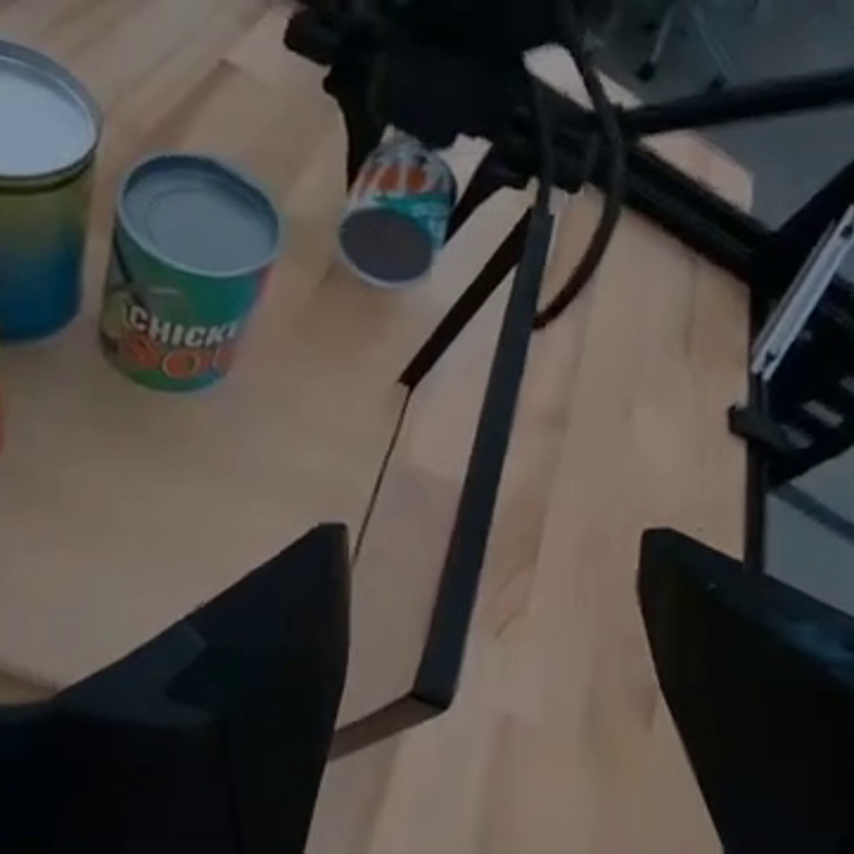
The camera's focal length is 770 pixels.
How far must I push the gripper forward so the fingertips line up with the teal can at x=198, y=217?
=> 8.6 in in the pointing direction.
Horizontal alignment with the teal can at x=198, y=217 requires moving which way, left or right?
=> Left, that's it.
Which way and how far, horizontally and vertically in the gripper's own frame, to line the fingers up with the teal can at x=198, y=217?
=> The gripper should go 4.2 in to the left and 1.3 in up.
